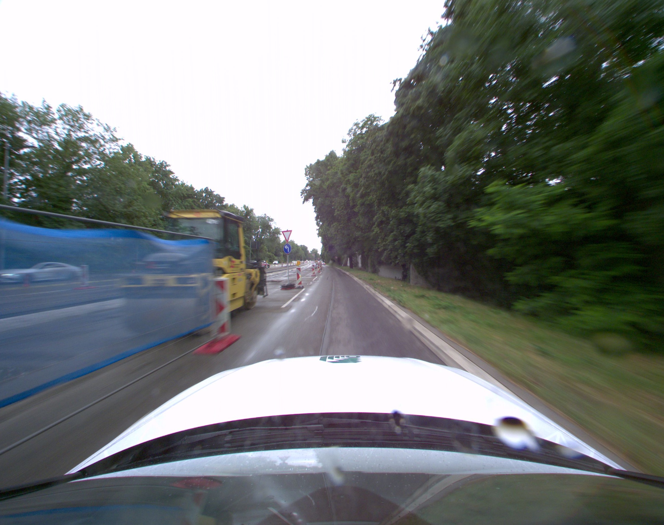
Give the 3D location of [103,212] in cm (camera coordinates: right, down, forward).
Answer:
(-2695, -549, 2870)

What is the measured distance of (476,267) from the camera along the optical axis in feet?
46.4

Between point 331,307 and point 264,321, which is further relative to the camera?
point 331,307

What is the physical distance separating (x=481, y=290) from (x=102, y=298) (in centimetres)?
1533

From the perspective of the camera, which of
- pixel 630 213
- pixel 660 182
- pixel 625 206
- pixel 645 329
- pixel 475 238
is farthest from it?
pixel 475 238

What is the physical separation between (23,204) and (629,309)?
151 feet

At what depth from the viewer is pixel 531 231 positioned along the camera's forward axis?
6.31 meters

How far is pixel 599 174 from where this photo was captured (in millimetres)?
4524

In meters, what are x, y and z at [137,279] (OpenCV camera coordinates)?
(-2.54, 0.23, 3.17)

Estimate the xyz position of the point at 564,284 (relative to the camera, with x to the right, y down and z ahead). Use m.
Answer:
(4.98, 0.51, 5.43)

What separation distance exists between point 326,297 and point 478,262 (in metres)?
9.15

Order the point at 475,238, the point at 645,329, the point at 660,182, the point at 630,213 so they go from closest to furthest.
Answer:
the point at 660,182 < the point at 630,213 < the point at 645,329 < the point at 475,238

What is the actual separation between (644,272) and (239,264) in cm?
970

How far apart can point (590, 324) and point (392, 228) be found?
36.4 ft

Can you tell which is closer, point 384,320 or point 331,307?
point 384,320

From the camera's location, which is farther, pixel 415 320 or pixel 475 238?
pixel 475 238

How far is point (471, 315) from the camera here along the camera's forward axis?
6062mm

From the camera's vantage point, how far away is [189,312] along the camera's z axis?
13.7ft

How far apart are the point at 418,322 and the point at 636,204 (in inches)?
197

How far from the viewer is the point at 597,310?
5.34 metres

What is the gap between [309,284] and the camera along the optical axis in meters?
16.9

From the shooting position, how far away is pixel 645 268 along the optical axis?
535cm

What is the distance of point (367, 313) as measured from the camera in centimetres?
746
